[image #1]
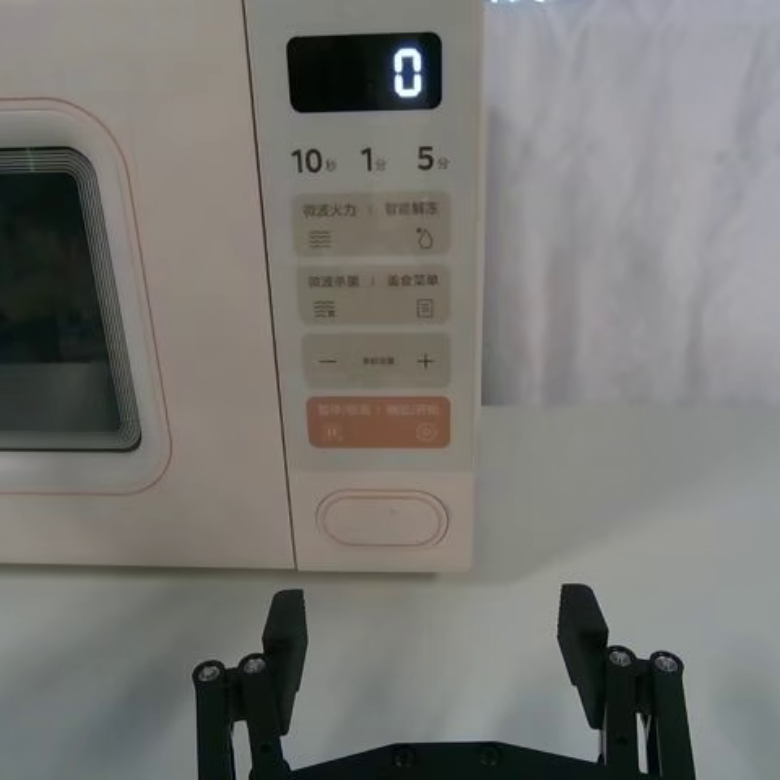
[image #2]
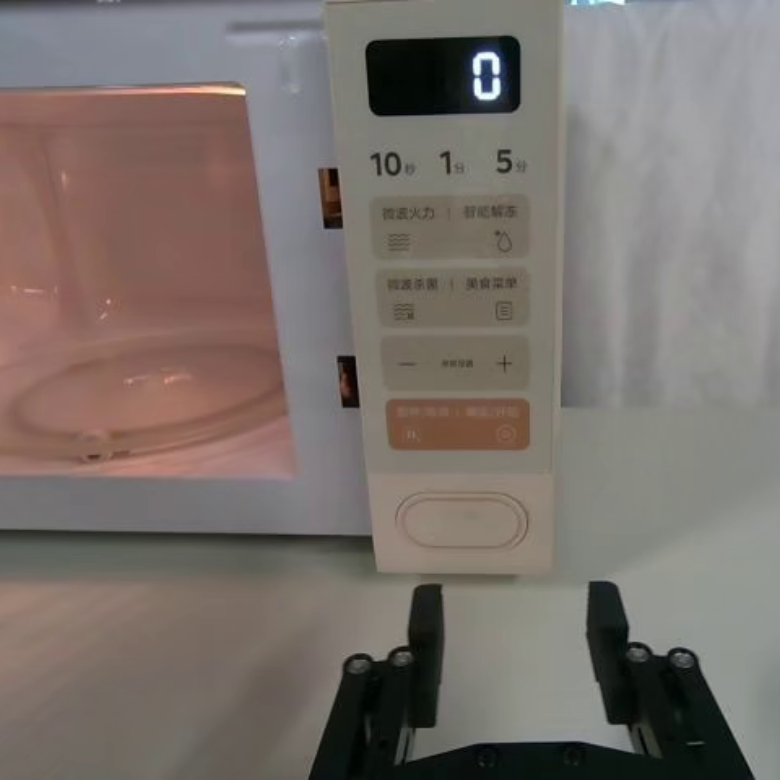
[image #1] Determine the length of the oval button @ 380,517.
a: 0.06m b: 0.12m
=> a
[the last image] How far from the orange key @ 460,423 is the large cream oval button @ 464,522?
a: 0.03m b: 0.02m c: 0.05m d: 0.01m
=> c
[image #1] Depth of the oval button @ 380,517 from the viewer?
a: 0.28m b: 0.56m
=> a
